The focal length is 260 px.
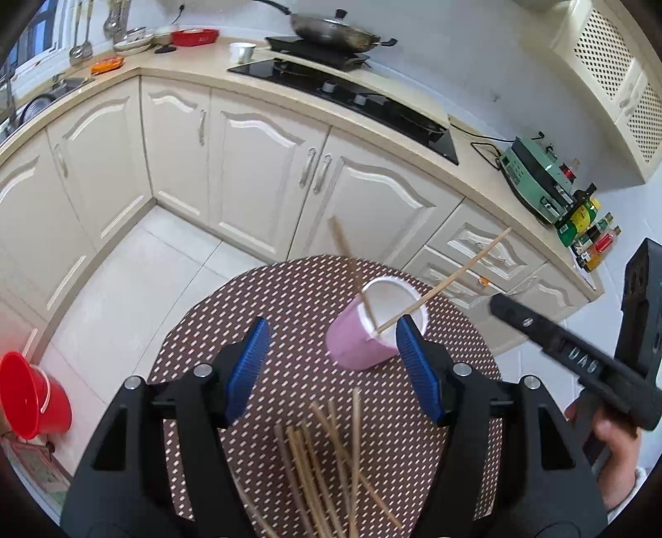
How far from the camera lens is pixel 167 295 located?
88.9 centimetres

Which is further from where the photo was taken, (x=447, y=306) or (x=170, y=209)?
(x=170, y=209)

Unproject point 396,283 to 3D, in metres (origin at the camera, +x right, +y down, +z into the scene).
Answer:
(0.069, 0.029, 0.269)

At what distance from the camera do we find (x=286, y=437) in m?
0.224

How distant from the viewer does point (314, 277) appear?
1.193ft

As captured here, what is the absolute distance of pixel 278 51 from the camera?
0.568 metres

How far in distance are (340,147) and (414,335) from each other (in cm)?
61.2

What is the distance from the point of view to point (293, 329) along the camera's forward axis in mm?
308

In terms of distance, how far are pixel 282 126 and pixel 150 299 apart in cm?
84.6

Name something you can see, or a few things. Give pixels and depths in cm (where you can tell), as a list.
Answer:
- pink cup (364, 344): 23.5 cm
- hob (352, 95): 60.8 cm
- red bucket (29, 397)
- round brown dotted table (290, 306): 32.5 cm

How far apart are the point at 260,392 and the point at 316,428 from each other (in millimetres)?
77

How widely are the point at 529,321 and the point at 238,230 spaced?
41.13 inches

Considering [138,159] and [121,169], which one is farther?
[138,159]

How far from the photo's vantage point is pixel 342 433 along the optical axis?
0.245 metres

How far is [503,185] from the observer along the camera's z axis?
0.691 meters

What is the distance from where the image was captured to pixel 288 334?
0.302 meters

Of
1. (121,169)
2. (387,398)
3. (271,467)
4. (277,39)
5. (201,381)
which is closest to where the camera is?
(201,381)

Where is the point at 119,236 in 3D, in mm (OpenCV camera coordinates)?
(-1010, -95, 892)
